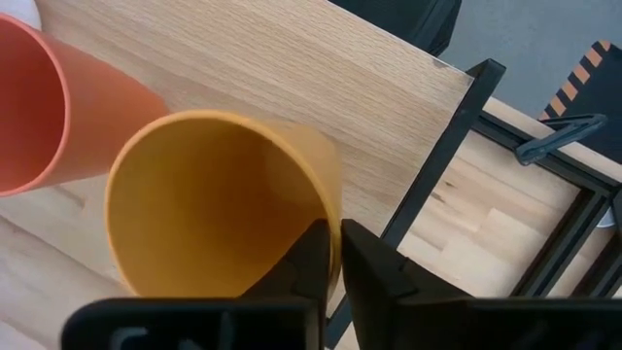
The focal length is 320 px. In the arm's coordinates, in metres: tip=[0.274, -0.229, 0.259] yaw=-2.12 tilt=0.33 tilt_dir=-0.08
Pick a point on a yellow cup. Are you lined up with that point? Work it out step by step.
Yellow cup: at (212, 231)
Spot straight below the gripper: (349, 189)
Error right in the picture ~ -0.060 m
Error up in the picture ~ -0.010 m
Picture right, in the arm's axes = (cos(yaw), sin(yaw)) = (cos(-2.12), sin(-2.12)) = (-0.522, -0.853)
Picture up, in the arm's axes = (-sin(yaw), cos(yaw)) = (0.853, -0.522)
Move = error right * picture right + error up * picture up = -0.060 * (-0.522, -0.853) + (-0.010) * (0.853, -0.522) = (0.023, 0.056) m
Goal = tip + move = (0.274, -0.229) + (0.023, 0.056) = (0.297, -0.173) m
Distance to move = sqrt(0.023**2 + 0.056**2) = 0.061 m
Lined up (within 0.02 m)? 0.061 >= 0.02, so no
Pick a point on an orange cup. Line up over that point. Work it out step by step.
Orange cup: at (76, 107)
Spot straight below the gripper: (349, 189)
Error right in the picture ~ -0.120 m
Error up in the picture ~ 0.047 m
Picture right, in the arm's axes = (cos(yaw), sin(yaw)) = (cos(-2.12), sin(-2.12)) = (-0.522, -0.853)
Picture up, in the arm's axes = (-sin(yaw), cos(yaw)) = (0.853, -0.522)
Move = error right * picture right + error up * picture up = -0.120 * (-0.522, -0.853) + 0.047 * (0.853, -0.522) = (0.103, 0.078) m
Goal = tip + move = (0.274, -0.229) + (0.103, 0.078) = (0.377, -0.151) m
Distance to move = sqrt(0.103**2 + 0.078**2) = 0.129 m
Already lined up (within 0.02 m)? 0.129 >= 0.02, so no
